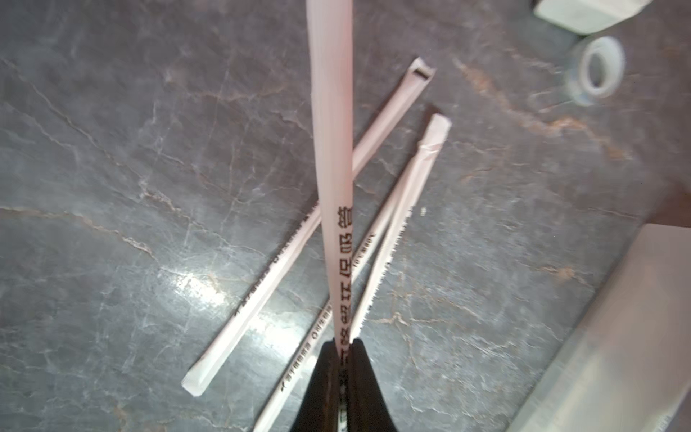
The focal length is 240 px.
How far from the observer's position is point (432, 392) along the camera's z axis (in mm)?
189

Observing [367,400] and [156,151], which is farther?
[156,151]

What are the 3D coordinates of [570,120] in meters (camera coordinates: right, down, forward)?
(0.176, -0.068, 0.186)

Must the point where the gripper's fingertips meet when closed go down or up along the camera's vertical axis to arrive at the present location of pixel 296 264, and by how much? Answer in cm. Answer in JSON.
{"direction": "up", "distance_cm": 2.1}

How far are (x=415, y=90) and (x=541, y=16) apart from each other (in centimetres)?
10.7

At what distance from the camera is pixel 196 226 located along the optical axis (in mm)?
138

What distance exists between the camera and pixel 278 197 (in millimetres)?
146

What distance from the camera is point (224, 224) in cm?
14.1

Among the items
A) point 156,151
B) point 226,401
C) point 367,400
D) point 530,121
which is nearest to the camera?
point 367,400

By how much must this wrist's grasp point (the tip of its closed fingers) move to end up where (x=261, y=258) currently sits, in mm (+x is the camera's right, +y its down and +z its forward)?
(-50, -25, 53)

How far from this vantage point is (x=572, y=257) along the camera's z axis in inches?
8.00

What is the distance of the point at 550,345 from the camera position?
0.210 m

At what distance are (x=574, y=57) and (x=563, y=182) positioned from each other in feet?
0.282

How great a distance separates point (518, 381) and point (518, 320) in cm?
5.4

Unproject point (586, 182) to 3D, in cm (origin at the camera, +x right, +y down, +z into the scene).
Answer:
(19.8, -2.4, 19.7)

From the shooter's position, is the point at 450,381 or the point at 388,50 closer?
the point at 388,50

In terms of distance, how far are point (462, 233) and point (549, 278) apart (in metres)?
0.095

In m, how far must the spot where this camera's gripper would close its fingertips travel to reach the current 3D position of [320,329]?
0.070

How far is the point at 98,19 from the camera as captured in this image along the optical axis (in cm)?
11.8

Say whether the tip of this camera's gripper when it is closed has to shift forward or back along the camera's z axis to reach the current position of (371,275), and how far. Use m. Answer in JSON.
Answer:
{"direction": "forward", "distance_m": 0.069}

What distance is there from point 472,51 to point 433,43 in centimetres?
2.9

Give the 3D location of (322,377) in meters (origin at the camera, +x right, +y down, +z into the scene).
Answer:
(-0.006, 0.046, 0.073)

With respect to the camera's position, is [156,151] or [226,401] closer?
[156,151]

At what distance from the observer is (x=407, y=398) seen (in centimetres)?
18.4

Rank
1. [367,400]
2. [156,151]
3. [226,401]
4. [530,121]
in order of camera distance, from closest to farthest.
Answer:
1. [367,400]
2. [156,151]
3. [226,401]
4. [530,121]

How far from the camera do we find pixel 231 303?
147 mm

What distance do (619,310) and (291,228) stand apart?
0.930 feet
